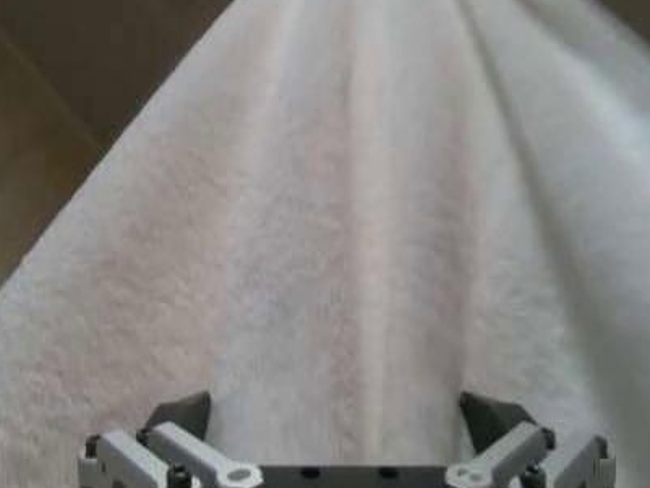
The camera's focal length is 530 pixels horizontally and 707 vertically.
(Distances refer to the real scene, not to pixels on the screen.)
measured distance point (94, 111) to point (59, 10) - 15.7 centimetres
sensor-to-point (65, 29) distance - 101.0 centimetres
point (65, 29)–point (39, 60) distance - 8.4 centimetres
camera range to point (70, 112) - 108.0 centimetres
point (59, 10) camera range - 99.5 centimetres
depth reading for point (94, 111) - 107.9 centimetres
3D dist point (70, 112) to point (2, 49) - 14.7 centimetres
